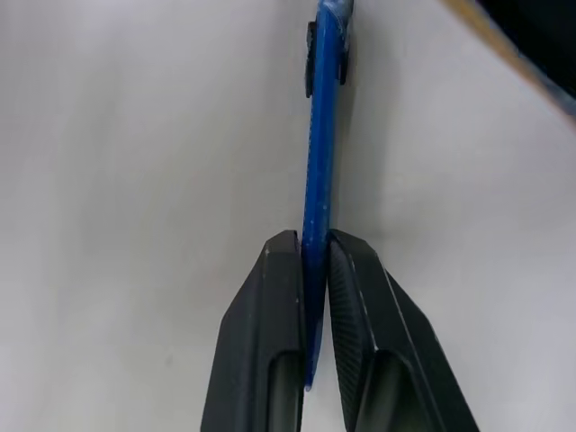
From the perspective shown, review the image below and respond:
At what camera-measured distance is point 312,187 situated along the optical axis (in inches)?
3.58

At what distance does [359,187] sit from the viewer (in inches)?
3.95

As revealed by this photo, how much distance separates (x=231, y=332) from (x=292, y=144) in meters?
0.053

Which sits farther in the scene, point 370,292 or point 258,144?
point 258,144

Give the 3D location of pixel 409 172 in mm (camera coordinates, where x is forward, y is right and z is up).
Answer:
(98, 34, 13)

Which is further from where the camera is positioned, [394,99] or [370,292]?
[394,99]

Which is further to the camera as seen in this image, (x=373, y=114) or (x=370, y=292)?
(x=373, y=114)

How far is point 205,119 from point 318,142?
0.035m

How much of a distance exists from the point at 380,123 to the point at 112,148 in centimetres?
8.0

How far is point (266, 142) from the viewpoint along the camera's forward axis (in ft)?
0.321

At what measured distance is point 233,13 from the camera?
104 mm

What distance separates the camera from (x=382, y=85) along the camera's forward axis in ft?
0.325

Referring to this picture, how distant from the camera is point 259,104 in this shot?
99 mm

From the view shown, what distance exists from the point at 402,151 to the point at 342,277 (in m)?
0.043

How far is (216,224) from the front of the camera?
9.9 centimetres

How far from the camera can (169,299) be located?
3.91 inches

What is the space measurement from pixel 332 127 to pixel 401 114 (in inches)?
0.86

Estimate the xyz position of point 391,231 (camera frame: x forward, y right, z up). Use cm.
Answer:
(9.9, 2.9, -0.4)

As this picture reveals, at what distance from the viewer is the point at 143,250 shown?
103 millimetres

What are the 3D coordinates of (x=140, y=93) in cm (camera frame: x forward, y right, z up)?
(10.7, -4.5, 3.8)

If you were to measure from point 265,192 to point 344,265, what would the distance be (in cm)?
3.1
